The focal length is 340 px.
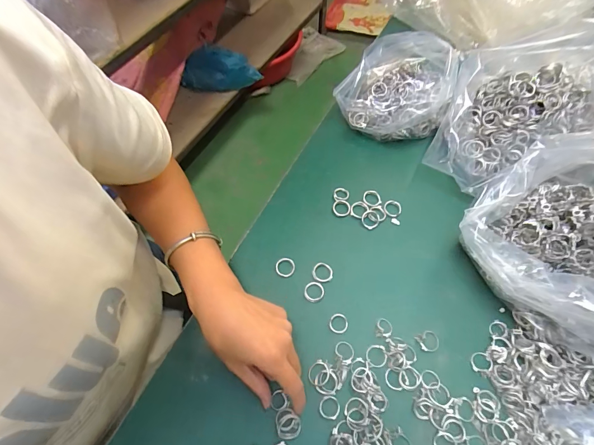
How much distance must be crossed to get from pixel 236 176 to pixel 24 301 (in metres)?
1.156

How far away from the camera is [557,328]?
0.339 meters

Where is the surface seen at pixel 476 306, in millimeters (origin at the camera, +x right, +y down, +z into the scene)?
(203, 94, 380)

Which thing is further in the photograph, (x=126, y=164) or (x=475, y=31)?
(x=475, y=31)

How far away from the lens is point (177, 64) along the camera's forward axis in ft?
3.930

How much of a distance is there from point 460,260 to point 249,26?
143.0cm

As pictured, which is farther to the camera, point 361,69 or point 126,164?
point 361,69

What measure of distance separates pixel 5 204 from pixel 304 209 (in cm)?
30.0

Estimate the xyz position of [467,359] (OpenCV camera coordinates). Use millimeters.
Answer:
(177, 143, 349)

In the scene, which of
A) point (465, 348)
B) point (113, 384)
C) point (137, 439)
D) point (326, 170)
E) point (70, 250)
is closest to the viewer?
point (70, 250)

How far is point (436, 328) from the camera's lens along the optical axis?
0.366 meters

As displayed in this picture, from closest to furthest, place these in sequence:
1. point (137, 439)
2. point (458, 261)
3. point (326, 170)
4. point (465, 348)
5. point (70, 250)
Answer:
1. point (70, 250)
2. point (137, 439)
3. point (465, 348)
4. point (458, 261)
5. point (326, 170)

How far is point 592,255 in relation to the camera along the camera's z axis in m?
0.324

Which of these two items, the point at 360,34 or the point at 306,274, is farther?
the point at 360,34

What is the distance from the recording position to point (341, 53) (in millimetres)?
1546

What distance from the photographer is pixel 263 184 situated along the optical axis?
1.273 meters

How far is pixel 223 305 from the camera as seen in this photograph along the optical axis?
11.92 inches

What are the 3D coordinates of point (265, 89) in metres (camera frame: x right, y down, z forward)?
(-0.138, -0.592, 1.491)

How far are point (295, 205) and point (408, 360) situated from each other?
0.219 m

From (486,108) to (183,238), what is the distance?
41.7cm

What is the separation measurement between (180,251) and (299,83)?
4.595ft

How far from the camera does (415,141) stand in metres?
0.482

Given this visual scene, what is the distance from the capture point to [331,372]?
0.333 m
